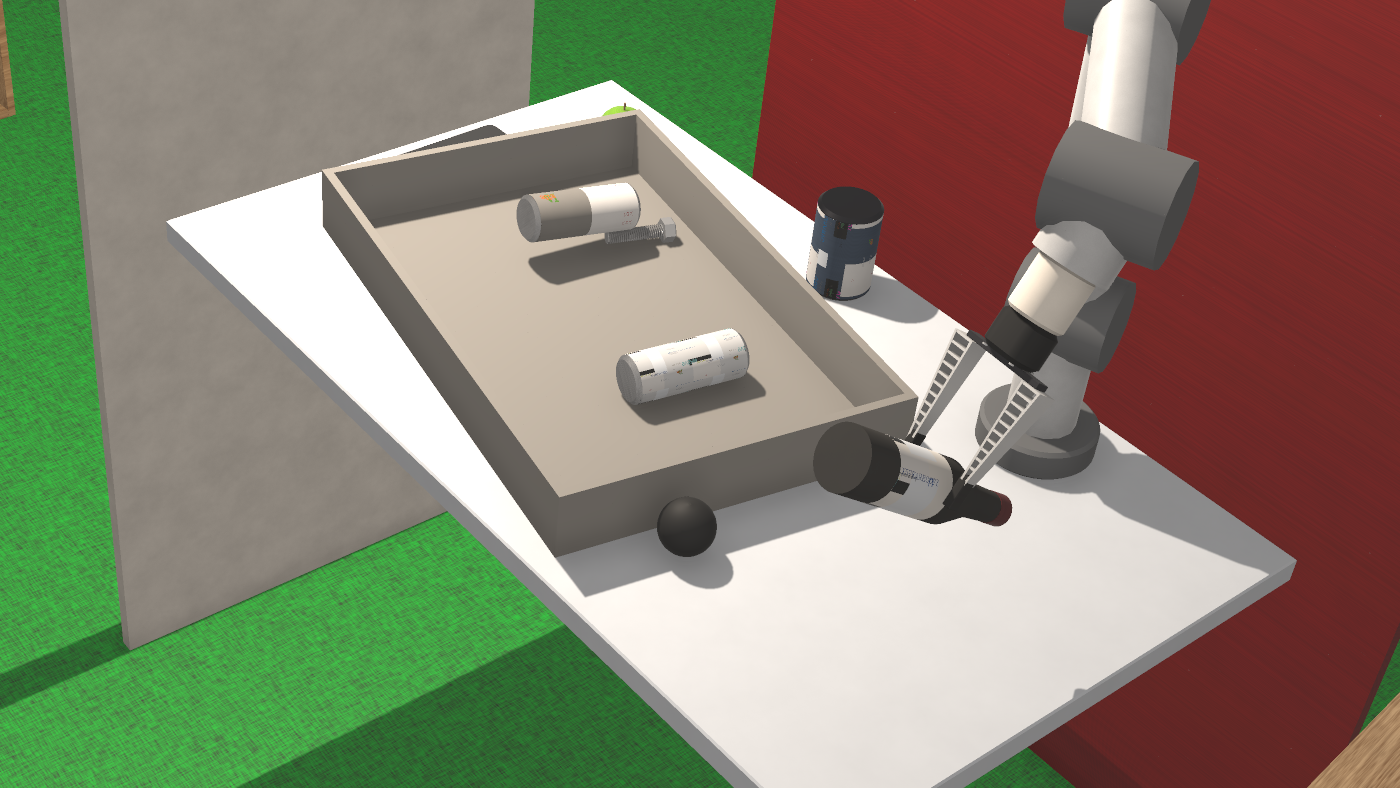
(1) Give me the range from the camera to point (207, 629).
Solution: From the viewpoint of this photo, point (207, 629) is 2.95 m away.
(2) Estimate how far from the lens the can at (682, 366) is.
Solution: Along the camera's viewing axis, the can at (682, 366) is 2.10 m out.
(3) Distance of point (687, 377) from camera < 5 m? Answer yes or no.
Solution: Yes.
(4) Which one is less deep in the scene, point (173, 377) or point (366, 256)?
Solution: From the camera's viewpoint, the closer of point (173, 377) and point (366, 256) is point (366, 256).
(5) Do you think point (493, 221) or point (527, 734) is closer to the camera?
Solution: Looking at point (493, 221) and point (527, 734), what sits nearer the lens is point (493, 221).
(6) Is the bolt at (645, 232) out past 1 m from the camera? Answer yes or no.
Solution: Yes.
